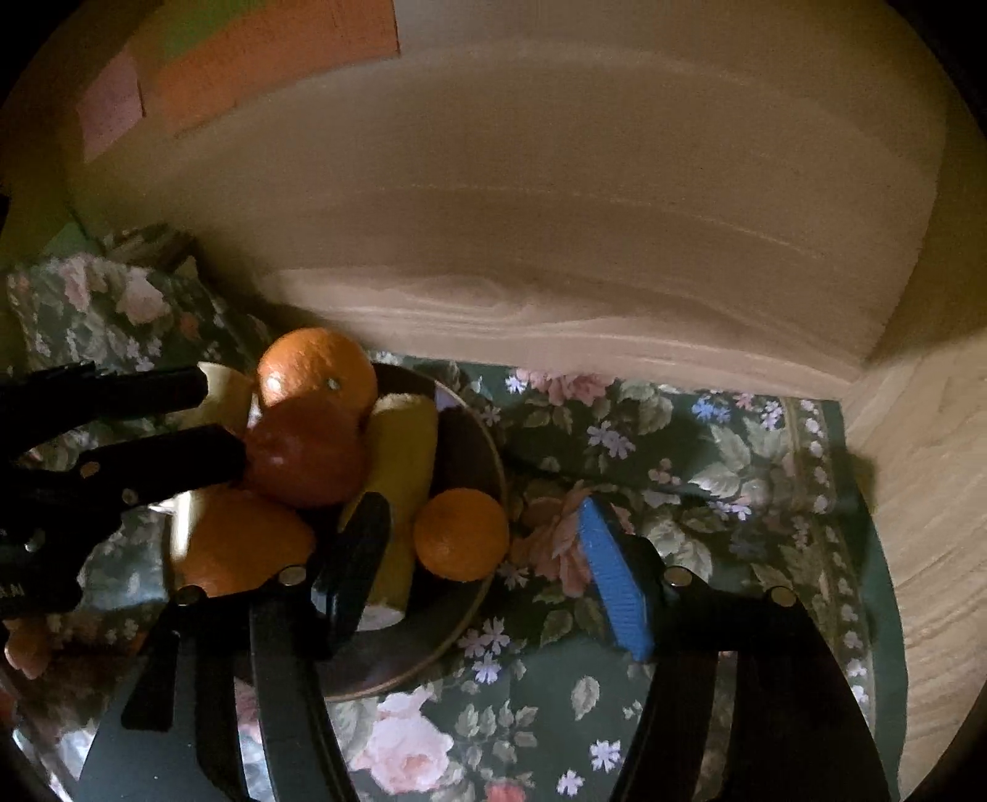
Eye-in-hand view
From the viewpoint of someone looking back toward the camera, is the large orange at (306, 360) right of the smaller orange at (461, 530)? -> Yes.
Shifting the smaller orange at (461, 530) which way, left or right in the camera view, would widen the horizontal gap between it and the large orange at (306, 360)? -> Right.
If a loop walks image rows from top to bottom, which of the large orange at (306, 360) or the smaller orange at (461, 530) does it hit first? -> The large orange.
